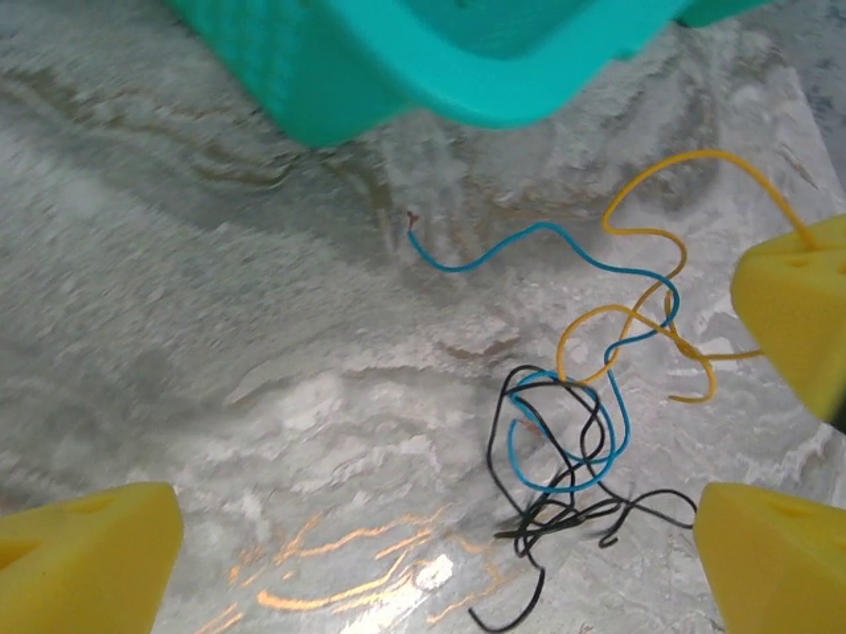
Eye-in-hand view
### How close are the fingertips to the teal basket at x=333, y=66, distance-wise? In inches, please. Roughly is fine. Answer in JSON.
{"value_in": 4}

